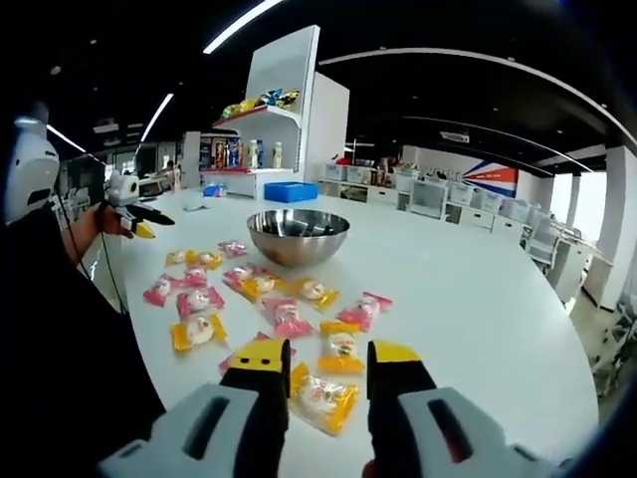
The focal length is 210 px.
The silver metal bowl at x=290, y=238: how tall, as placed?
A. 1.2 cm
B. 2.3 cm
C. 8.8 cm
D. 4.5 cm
C
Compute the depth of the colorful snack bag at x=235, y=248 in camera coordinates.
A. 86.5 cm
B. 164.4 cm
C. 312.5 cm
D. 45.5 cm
D
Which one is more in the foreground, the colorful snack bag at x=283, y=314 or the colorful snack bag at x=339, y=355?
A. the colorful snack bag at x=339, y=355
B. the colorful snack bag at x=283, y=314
A
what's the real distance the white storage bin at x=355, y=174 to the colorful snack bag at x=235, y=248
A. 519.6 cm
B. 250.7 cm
B
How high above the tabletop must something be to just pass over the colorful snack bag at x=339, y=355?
1.7 cm.
